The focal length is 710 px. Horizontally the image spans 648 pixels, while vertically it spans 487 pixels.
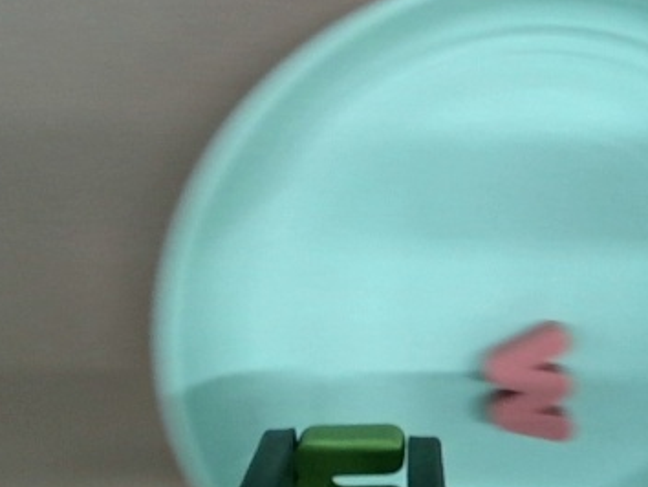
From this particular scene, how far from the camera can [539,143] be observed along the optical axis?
0.607 feet

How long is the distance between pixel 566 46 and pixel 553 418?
104mm

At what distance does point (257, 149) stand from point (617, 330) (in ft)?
0.373

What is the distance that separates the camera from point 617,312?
19.6 cm

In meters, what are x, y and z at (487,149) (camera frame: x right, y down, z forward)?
(0.044, -0.025, 0.187)

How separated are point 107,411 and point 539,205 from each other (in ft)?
0.468

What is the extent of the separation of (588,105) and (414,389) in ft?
0.308

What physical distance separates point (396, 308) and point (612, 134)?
7.6 centimetres

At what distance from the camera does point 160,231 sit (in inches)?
8.19

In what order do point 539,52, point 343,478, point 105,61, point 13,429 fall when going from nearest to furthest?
point 343,478, point 539,52, point 105,61, point 13,429

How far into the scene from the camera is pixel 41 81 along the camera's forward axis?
0.200 meters

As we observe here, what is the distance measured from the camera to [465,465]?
21.2cm

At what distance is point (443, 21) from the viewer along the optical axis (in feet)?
0.554

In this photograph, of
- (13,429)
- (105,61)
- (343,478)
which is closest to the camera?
(343,478)

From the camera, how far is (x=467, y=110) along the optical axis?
0.603ft

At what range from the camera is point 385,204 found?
193mm

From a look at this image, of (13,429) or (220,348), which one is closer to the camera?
(220,348)

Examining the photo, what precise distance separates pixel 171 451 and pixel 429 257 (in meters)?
0.101

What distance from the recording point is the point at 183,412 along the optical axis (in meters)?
0.193

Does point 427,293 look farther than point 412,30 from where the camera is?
Yes

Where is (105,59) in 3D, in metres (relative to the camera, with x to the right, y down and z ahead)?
(-0.058, -0.050, 0.197)

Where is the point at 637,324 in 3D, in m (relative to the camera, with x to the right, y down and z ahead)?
(0.091, 0.024, 0.196)
